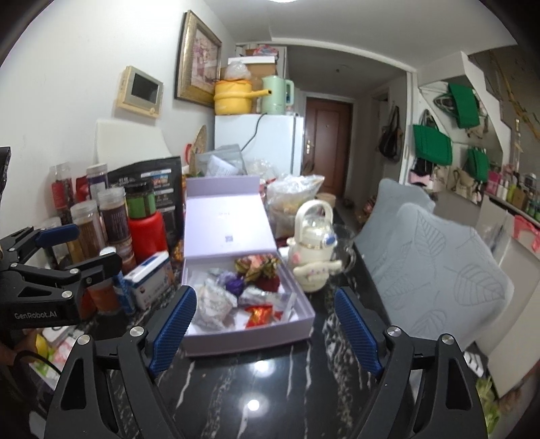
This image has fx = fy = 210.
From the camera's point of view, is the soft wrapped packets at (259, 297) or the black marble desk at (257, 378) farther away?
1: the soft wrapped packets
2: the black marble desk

1

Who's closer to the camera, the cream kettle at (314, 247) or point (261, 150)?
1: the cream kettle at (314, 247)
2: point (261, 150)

1

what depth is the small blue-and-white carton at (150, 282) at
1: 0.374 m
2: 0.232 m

1

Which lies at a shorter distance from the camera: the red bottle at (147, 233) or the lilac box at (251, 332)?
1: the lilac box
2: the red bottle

1

